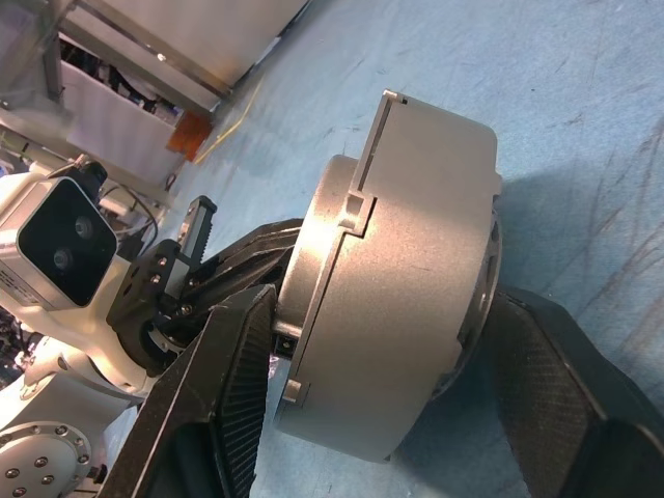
### Estimate how far from the lens the spot at (293, 71) is. Use cm. Number only.
55.1

### How much distance separates the camera from the spot at (60, 353) (cm)? Number only.
19.3

### Please report the distance between the lens and the spot at (342, 424). Use cm. Number only.
9.5

### Can you estimate how far the spot at (579, 175) is from the spot at (293, 71) (cm)? Number only.
49.4

